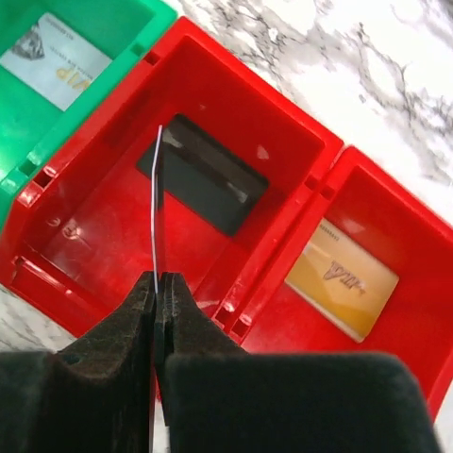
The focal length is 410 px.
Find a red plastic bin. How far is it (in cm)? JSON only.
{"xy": [73, 257], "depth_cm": 27.0}
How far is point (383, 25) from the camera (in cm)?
35.4
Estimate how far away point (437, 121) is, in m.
0.344
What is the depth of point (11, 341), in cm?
25.7
